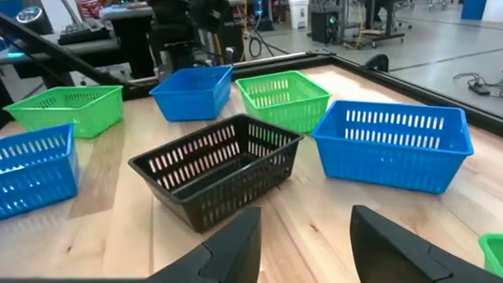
Is the width of the blue basket @ (367, 132) above 6 centimetres? Return JSON.

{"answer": true}

Could you estimate how far the blue basket @ (367, 132) is from the camera (cm)? Return JSON.

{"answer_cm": 40.9}

Find the distance between the green basket @ (290, 89) and the blue basket @ (367, 132). (Unit: cm) Return JSON.

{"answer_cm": 19.7}

At what distance from the camera does the green basket @ (290, 89) appear (cm)? Return JSON.

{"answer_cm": 55.3}

